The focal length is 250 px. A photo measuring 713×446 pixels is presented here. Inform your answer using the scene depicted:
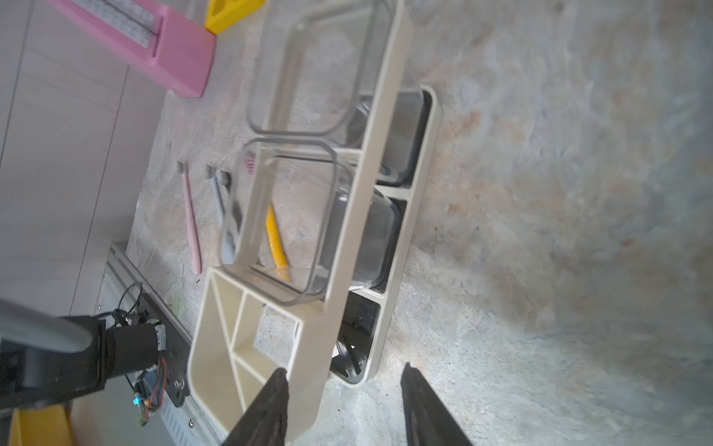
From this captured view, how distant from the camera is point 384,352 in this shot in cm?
20.6

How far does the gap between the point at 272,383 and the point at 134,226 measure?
602 millimetres

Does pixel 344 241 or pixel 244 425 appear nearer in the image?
pixel 244 425

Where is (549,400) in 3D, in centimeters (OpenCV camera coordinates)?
(12.3, 9.1, 14.9)

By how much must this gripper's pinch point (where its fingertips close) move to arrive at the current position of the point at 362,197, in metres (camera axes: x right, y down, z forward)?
(0.008, -0.068, 0.029)

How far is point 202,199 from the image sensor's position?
390mm

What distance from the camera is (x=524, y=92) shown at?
17.3 cm

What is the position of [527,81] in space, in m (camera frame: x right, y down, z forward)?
(0.126, -0.100, 0.173)

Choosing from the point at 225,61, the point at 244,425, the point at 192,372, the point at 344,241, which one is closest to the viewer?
the point at 244,425

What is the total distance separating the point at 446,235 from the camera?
0.623ft

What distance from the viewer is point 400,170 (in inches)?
7.45

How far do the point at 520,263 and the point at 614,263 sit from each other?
0.044 meters

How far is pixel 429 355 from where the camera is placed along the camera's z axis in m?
0.188

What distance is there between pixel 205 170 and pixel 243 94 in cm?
11.6

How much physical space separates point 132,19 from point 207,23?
0.098m

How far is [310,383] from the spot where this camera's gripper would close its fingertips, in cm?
4.0

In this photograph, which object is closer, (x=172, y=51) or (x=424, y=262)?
(x=424, y=262)

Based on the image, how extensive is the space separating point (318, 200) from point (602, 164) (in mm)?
214

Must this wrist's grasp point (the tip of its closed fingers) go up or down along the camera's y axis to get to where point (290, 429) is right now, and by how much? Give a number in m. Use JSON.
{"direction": "down", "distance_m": 0.039}

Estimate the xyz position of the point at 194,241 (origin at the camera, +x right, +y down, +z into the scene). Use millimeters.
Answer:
(-229, 8, 379)

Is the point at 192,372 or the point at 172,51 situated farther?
the point at 172,51

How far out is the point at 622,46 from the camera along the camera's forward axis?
15.0 centimetres

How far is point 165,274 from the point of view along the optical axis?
0.425 meters

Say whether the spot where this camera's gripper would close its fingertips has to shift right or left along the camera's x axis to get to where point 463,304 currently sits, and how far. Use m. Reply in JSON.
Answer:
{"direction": "right", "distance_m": 0.084}

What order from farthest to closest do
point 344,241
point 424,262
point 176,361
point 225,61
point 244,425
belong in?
point 225,61 > point 176,361 > point 424,262 > point 344,241 > point 244,425

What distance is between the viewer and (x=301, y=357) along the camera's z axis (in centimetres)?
11.6

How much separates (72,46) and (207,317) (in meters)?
0.593
